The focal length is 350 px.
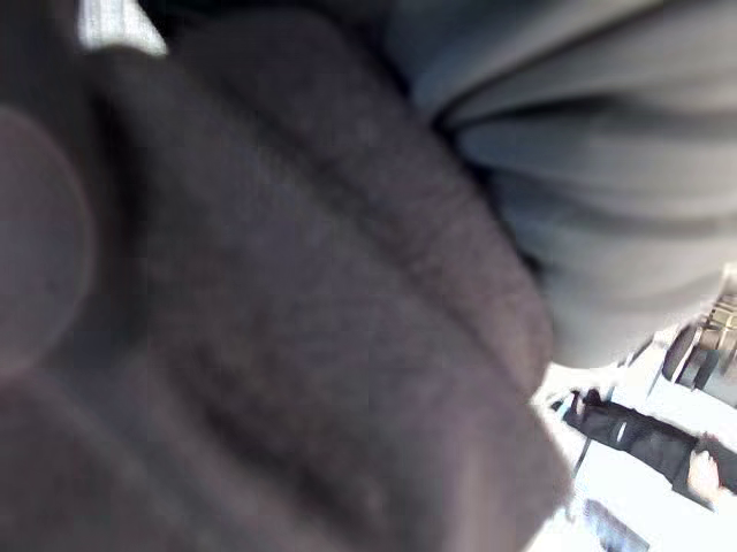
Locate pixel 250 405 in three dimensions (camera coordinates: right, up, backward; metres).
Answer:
(-0.025, -0.024, -0.069)

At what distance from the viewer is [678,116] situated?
0.054 metres

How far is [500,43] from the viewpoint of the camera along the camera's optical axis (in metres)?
0.055

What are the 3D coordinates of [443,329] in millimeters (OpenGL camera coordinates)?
(14, -9, -76)

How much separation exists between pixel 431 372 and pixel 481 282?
0.071 feet

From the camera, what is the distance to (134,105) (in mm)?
71

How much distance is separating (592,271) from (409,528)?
6.4 cm

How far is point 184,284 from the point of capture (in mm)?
72

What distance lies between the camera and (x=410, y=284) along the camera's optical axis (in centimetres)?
7.5

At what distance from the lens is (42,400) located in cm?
5.7

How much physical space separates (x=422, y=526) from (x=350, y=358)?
3.5 cm

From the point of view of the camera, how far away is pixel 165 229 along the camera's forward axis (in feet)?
0.238

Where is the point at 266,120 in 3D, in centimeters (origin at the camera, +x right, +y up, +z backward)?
(-2.4, 3.7, -7.6)

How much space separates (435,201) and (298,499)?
0.066 metres

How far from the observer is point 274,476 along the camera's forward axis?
0.065 metres

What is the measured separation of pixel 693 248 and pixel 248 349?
0.296 feet

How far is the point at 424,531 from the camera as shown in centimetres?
6.9

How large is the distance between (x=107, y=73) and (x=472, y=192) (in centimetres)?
7.8
